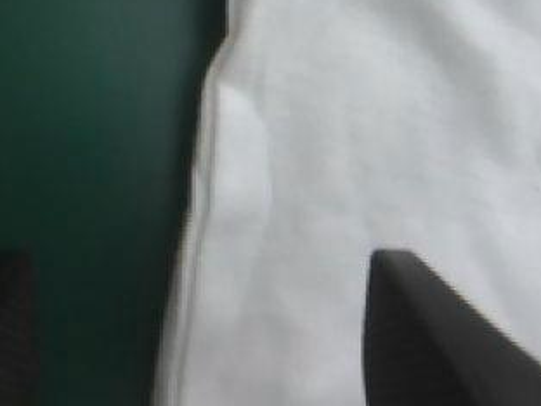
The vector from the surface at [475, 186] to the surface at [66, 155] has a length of eight centimetres.
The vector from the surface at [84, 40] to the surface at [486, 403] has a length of eleven centimetres.
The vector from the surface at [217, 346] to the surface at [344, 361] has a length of three centimetres.
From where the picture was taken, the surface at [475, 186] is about eighteen centimetres away.
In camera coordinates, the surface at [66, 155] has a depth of seventeen centimetres.
